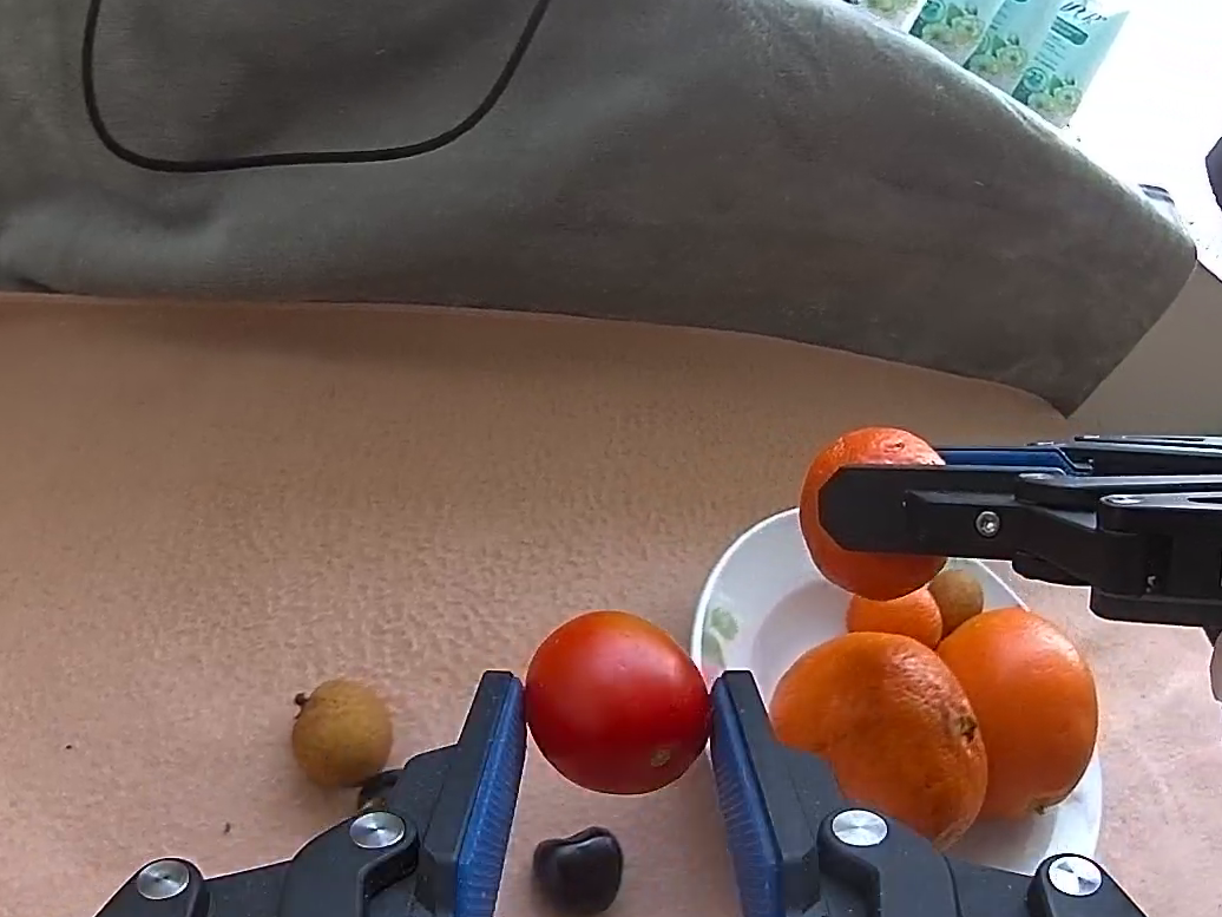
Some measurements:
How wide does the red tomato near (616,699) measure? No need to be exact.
3 cm
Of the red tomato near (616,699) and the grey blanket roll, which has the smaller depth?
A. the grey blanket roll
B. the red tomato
B.
